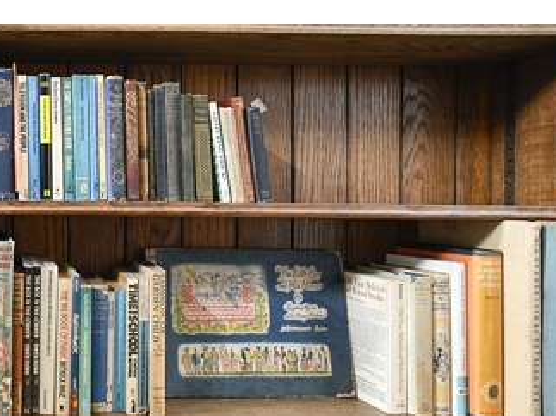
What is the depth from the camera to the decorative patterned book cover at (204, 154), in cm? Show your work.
Edge pixels: (198, 94), (205, 202)
Actual span across the view ≈ 21.2 cm
Span in the image = √((205 - 198)² + (202 - 94)²) = 108 px
Focal length ≈ 850 px
Distance = focal length · actual span / span in the image = 850 · 21.2 / 108 = 166.9 cm
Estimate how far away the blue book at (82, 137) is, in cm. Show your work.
Edge pixels: (80, 75), (83, 200)
Actual span across the view ≈ 24.1 cm
Span in the image = √((83 - 80)² + (200 - 75)²) = 125 px
Distance = focal length · actual span / span in the image = 850 · 24.1 / 125 = 163.9 cm
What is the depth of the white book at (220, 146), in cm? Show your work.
Edge pixels: (214, 102), (224, 202)
Actual span across the view ≈ 19.8 cm
Span in the image = √((224 - 214)² + (202 - 102)²) = 100 px
Distance = focal length · actual span / span in the image = 850 · 19.8 / 100 = 168.3 cm
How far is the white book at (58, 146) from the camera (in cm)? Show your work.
Edge pixels: (56, 77), (57, 200)
Actual span across the view ≈ 23.7 cm
Span in the image = √((57 - 56)² + (200 - 77)²) = 123 px
Distance = focal length · actual span / span in the image = 850 · 23.7 / 123 = 163.8 cm
